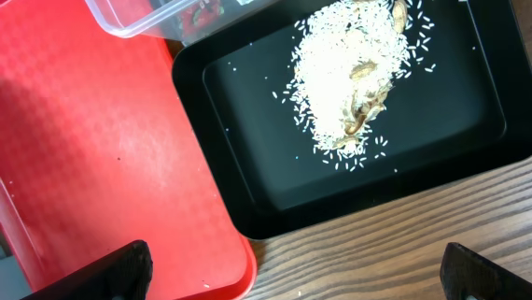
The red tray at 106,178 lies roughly 32.8 cm from the fingertips.
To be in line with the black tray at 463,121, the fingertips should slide 14.8 cm right.
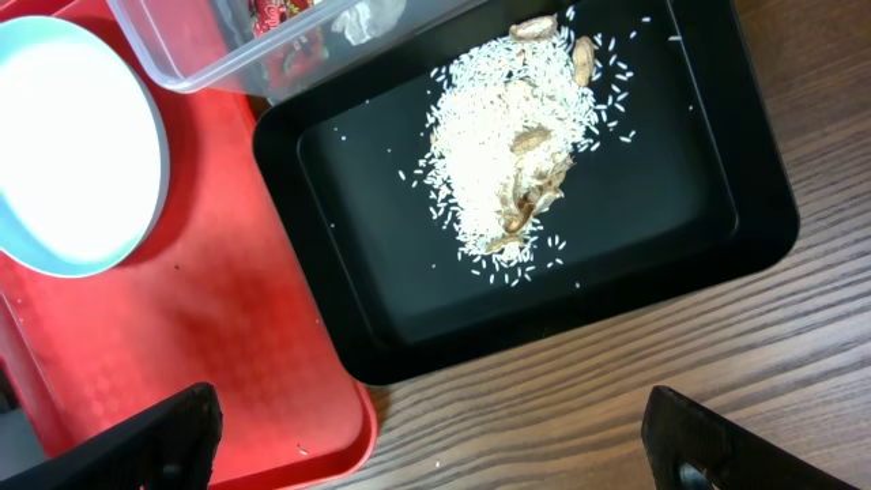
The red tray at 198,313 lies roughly 30.4 cm from the fingertips.
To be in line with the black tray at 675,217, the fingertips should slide 14.8 cm right.
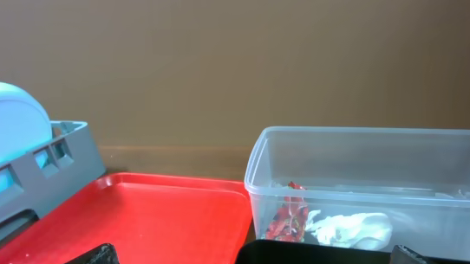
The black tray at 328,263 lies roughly 23.2 cm from the fingertips.
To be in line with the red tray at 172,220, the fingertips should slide 11.9 cm left.
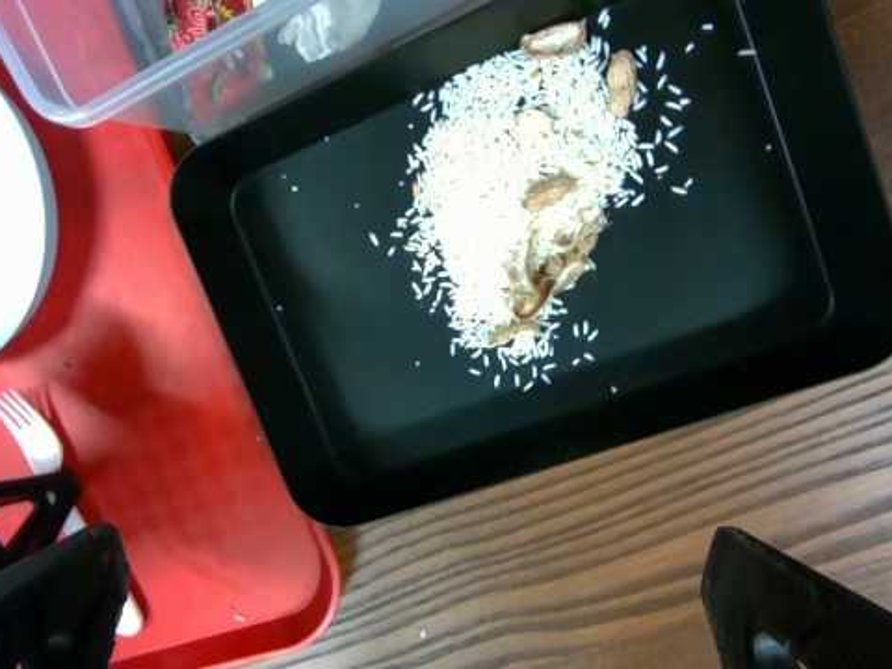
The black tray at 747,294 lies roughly 23.5 cm from the fingertips.
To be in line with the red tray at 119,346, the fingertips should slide 16.3 cm left.
